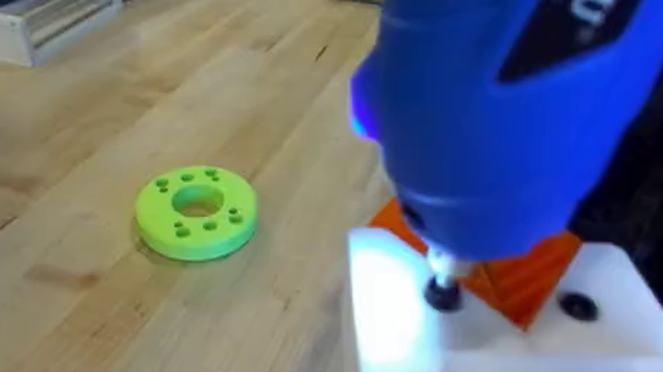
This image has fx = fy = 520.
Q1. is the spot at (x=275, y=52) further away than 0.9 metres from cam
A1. no

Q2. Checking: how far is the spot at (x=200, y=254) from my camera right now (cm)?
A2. 36.1 centimetres

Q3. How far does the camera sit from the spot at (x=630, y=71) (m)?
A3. 0.095 metres

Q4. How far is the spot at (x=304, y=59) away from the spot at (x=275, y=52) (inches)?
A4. 1.5 inches

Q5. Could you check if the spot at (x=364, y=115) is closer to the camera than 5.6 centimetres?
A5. no

